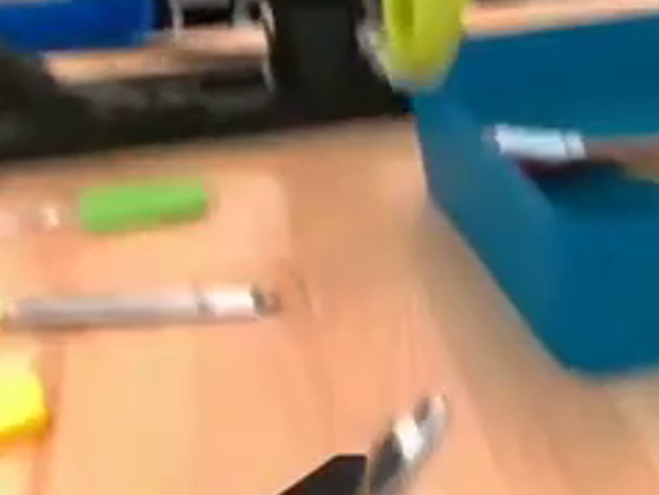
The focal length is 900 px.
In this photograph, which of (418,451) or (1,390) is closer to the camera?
(418,451)

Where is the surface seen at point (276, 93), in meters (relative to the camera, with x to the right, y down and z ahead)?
(-0.027, -0.082, 0.507)

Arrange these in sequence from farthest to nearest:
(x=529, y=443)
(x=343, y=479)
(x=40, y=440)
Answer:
(x=40, y=440), (x=529, y=443), (x=343, y=479)

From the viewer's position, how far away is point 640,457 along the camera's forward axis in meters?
0.27

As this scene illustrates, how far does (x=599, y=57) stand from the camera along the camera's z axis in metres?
0.47

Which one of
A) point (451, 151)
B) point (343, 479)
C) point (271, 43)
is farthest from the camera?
point (271, 43)

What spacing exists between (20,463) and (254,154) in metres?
0.23

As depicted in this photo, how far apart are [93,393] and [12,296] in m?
0.08

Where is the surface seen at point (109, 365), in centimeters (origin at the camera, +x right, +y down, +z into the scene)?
(-8.0, 4.4, 34.2)

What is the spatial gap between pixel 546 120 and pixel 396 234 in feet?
0.41

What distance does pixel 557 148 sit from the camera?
0.43m

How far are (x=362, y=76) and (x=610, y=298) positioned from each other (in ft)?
0.80

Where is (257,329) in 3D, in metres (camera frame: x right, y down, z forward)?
(-0.027, 0.032, 0.354)

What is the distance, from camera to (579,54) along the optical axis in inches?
18.29

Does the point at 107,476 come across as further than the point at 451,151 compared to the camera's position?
No

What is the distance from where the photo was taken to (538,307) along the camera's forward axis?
0.32m

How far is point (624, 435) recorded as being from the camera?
28.3 cm

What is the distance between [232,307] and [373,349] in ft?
0.21

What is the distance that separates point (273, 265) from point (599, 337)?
14.9 cm

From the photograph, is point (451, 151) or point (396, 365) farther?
point (451, 151)

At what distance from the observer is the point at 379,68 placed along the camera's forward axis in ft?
1.66

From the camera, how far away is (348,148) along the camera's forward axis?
1.600 ft

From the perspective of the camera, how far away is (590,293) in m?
0.30
